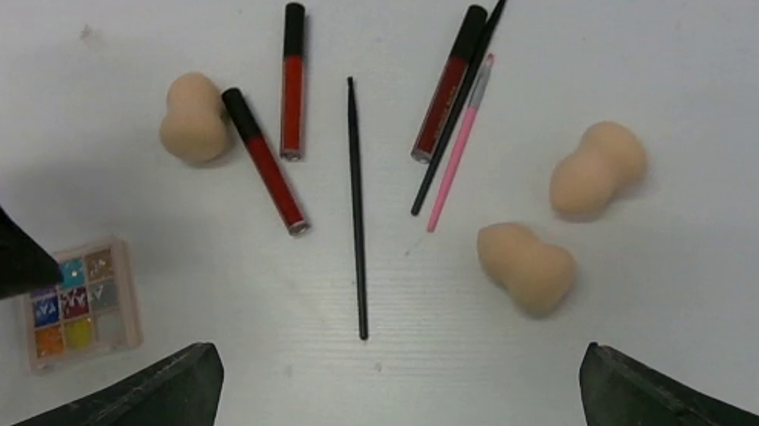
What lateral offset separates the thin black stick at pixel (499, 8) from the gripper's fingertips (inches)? Roughly 2.4 inches right for the thin black stick at pixel (499, 8).
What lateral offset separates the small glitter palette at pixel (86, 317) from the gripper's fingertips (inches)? Roughly 7.4 inches left for the small glitter palette at pixel (86, 317).
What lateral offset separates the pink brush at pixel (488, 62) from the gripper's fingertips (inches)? Roughly 2.1 inches right for the pink brush at pixel (488, 62).
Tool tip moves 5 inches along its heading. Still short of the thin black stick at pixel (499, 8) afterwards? yes
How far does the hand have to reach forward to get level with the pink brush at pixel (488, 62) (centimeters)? Around 25.8 centimeters forward.
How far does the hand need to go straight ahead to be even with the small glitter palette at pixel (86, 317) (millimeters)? I'd say 135 millimeters.
